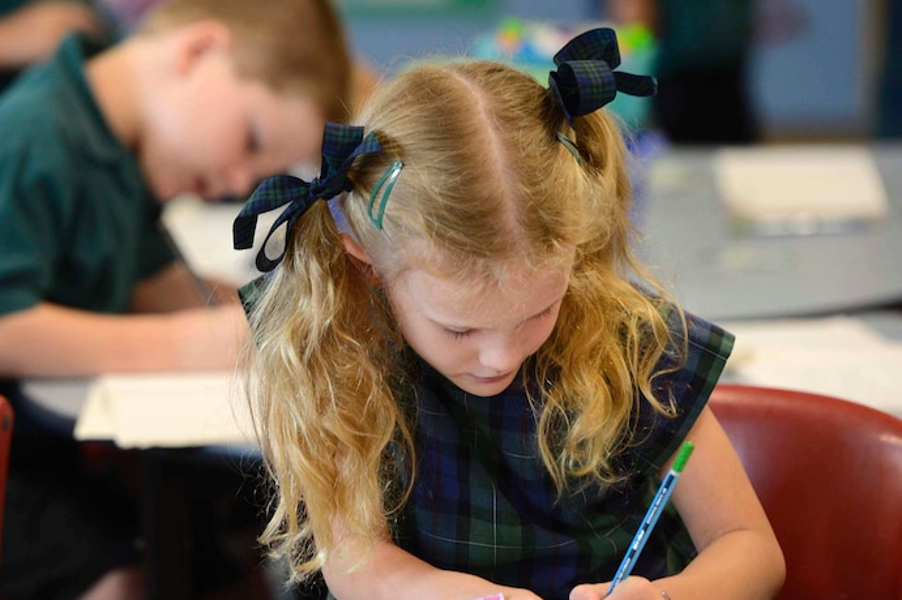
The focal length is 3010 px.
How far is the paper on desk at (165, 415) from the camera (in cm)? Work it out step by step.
Opposite edges: (79, 412), (251, 410)
Physical size ≈ 15.3 cm
Size in pixels = sqrt((251 - 79)^2 + (412 - 410)^2) = 172 px
Depth = focal length * physical size / size in pixels = 3010 * 15.3 / 172 = 267.8 cm
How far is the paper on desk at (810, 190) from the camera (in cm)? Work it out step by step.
Opposite edges: (717, 190), (886, 192)
Physical size ≈ 22.3 cm
Size in pixels = sqrt((886 - 717)^2 + (192 - 190)^2) = 169 px
Depth = focal length * physical size / size in pixels = 3010 * 22.3 / 169 = 397.2 cm
